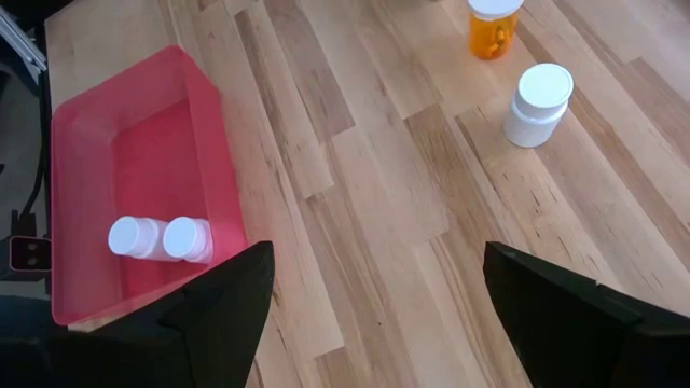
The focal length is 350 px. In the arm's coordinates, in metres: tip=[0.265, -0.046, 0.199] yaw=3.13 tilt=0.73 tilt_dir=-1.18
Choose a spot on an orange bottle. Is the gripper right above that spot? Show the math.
Orange bottle: pixel (492, 39)
Where the gripper would land: (444, 286)
Gap right in the picture: about 0.061 m
Gap up in the picture: about 0.211 m
Picture right, in the arm's axes = (cos(yaw), sin(yaw)) = (cos(3.13), sin(3.13)) = (-1.000, 0.012)
Picture up, in the arm's axes = (-sin(yaw), cos(yaw)) = (-0.012, -1.000)
Move = gap right * picture right + gap up * picture up = 0.061 * (-1.000, 0.012) + 0.211 * (-0.012, -1.000) = (-0.064, -0.210) m
New position = tip + move = (0.265, -0.046) + (-0.064, -0.210) = (0.201, -0.256) m
Length of the move = sqrt((-0.064)^2 + (-0.210)^2) = 0.220 m
Lined up (within 0.02 m)? 0.220 >= 0.02, so no
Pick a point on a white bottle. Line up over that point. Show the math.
White bottle: pixel (544, 85)
Where the gripper would land: (444, 286)
Gap right in the picture: about 0.085 m
Gap up in the picture: about 0.132 m
Picture right, in the arm's axes = (cos(yaw), sin(yaw)) = (cos(3.13), sin(3.13)) = (-1.000, 0.012)
Picture up, in the arm's axes = (-sin(yaw), cos(yaw)) = (-0.012, -1.000)
Move = gap right * picture right + gap up * picture up = 0.085 * (-1.000, 0.012) + 0.132 * (-0.012, -1.000) = (-0.087, -0.131) m
New position = tip + move = (0.265, -0.046) + (-0.087, -0.131) = (0.178, -0.177) m
Length of the move = sqrt((-0.087)^2 + (-0.131)^2) = 0.157 m
Lined up before the move (within 0.02 m)? 0.157 >= 0.02, so no
